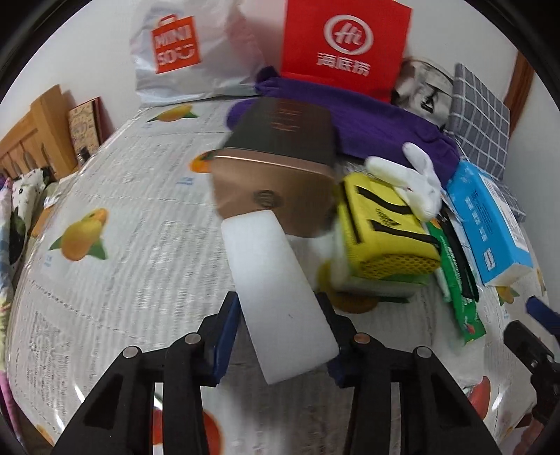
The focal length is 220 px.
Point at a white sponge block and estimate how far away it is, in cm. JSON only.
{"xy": [292, 338], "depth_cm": 7.4}
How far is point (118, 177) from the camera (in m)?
0.190
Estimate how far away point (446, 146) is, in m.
0.263
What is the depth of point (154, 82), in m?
0.253
